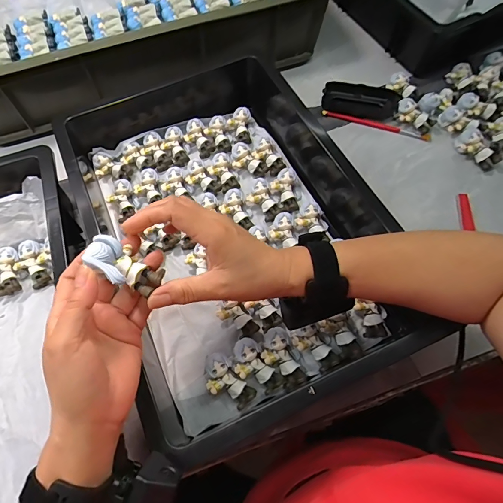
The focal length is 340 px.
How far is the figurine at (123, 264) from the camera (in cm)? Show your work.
Edge pixels: (88, 245), (156, 288)
Physical size ≈ 6.1 cm
Apparent size = √((156 − 88)² + (288 − 245)²) = 80 px
Distance = focal length × physical size / apparent size = 340 × 6.1 / 80 = 25.9 cm
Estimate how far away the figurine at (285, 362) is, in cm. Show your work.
Edge pixels: (268, 329), (296, 388)
Physical size ≈ 7.0 cm
Apparent size = √((296 − 268)² + (388 − 329)²) = 65 px
Distance = focal length × physical size / apparent size = 340 × 7.0 / 65 = 36.6 cm
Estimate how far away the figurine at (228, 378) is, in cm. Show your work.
Edge pixels: (206, 359), (247, 406)
Physical size ≈ 6.6 cm
Apparent size = √((247 − 206)² + (406 − 359)²) = 62 px
Distance = focal length × physical size / apparent size = 340 × 6.6 / 62 = 36.2 cm
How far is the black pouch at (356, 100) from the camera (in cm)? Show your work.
Edge pixels: (322, 95), (397, 106)
Physical size ≈ 12.0 cm
Apparent size = √((397 − 322)² + (106 − 95)²) = 76 px
Distance = focal length × physical size / apparent size = 340 × 12.0 / 76 = 53.7 cm
